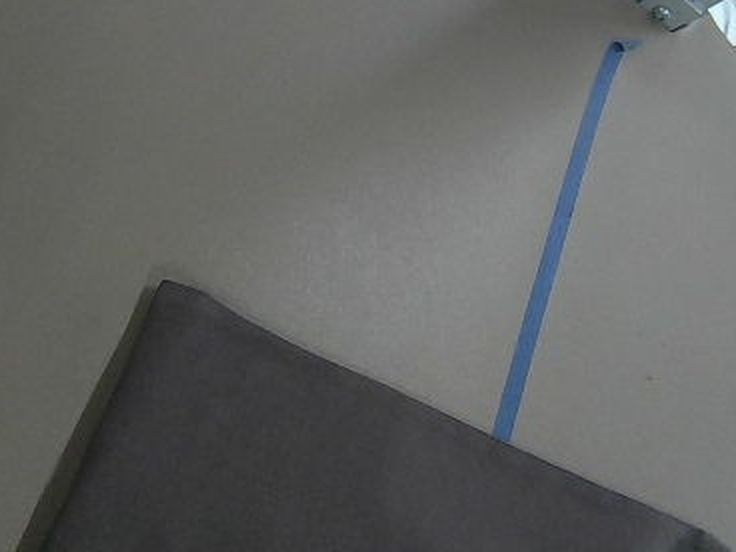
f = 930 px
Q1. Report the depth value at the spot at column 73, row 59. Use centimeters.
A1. 33.6

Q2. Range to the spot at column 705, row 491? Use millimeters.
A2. 453

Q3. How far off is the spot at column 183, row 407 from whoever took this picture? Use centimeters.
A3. 32.9

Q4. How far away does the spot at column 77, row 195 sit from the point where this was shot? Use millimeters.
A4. 326

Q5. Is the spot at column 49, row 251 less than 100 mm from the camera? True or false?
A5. False

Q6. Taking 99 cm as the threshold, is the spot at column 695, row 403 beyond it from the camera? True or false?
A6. False

